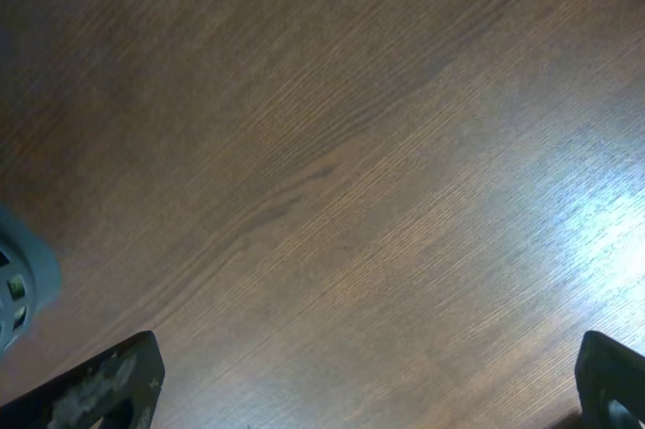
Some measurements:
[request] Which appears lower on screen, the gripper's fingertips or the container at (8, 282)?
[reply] the gripper's fingertips
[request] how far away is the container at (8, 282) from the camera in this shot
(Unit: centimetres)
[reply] 28.9
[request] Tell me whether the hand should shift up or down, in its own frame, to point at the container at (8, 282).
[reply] down
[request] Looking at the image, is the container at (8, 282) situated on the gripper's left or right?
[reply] left
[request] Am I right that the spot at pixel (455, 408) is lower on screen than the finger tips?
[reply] yes
